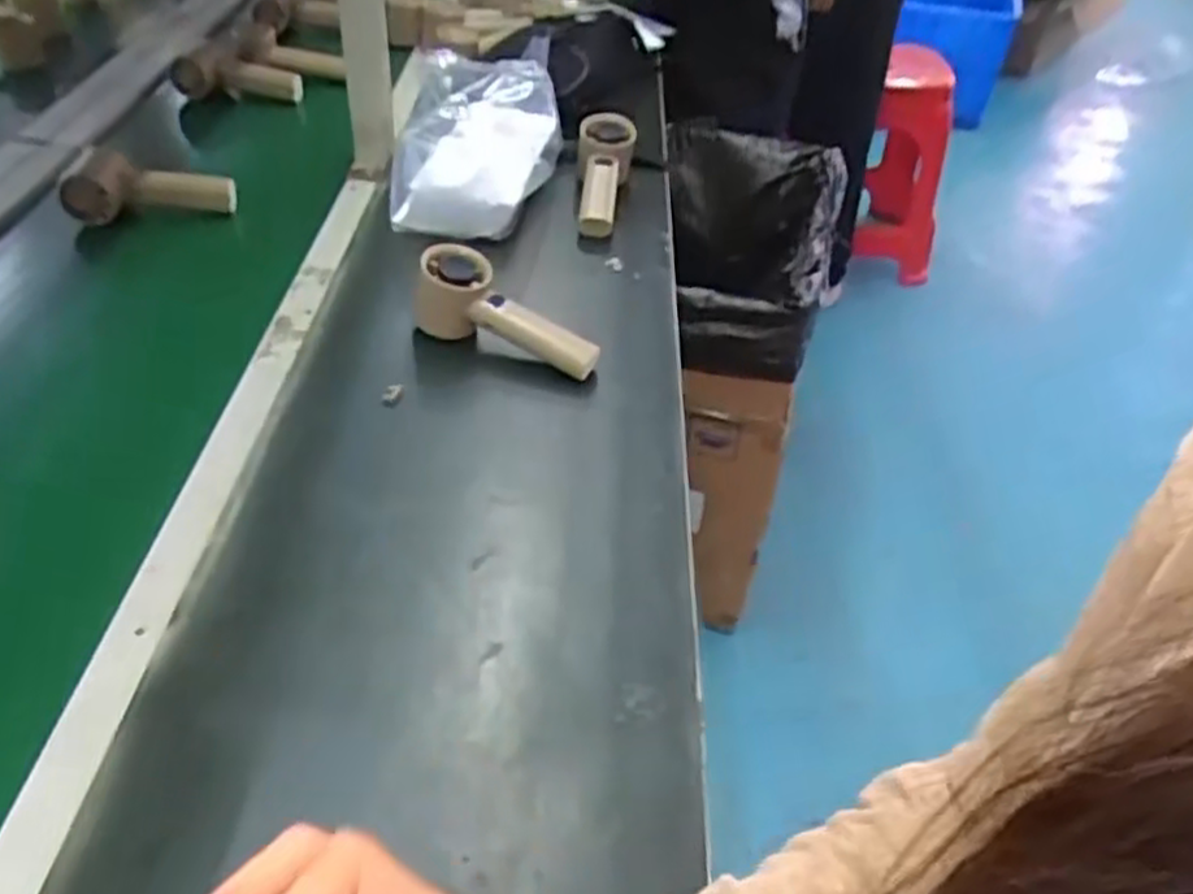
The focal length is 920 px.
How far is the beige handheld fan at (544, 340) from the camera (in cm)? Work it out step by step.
Edge pixels: (413, 294), (600, 351)
Actual size ≈ 15.6 cm
Apparent size = √((600 - 413)² + (351 - 294)²) = 195 px
Depth = focal length × actual size / apparent size = 920 × 15.6 / 195 = 73.6 cm
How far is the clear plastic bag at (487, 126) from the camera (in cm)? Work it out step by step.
Edge pixels: (465, 56), (465, 240)
Actual size ≈ 19.2 cm
Apparent size = 240 - 56 = 184 px
Depth = focal length × actual size / apparent size = 920 × 19.2 / 184 = 96.0 cm
